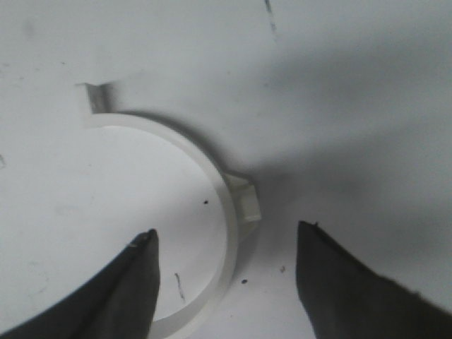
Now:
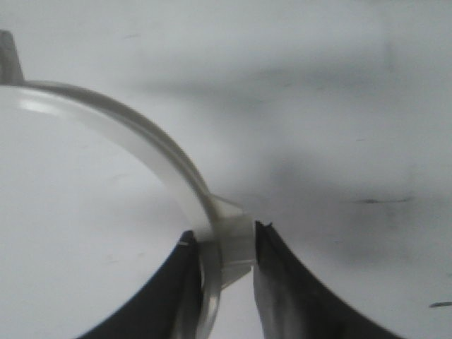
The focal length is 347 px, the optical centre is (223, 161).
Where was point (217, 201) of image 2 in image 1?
moved
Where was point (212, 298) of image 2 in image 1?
moved
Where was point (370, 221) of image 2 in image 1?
out of view
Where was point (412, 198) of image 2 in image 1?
out of view
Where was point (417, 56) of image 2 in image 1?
out of view
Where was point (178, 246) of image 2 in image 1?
on the gripper
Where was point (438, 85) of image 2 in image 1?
out of view
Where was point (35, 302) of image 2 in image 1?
out of view
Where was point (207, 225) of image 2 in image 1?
moved
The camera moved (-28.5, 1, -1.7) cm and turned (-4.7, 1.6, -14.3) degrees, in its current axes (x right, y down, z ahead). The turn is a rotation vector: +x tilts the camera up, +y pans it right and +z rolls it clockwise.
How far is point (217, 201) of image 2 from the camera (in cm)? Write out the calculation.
Match in image 1: it moved, so can't triangulate
Depth: about 11.1 cm
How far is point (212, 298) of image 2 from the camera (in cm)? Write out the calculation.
Match in image 1: it moved, so can't triangulate
Depth: about 11.2 cm
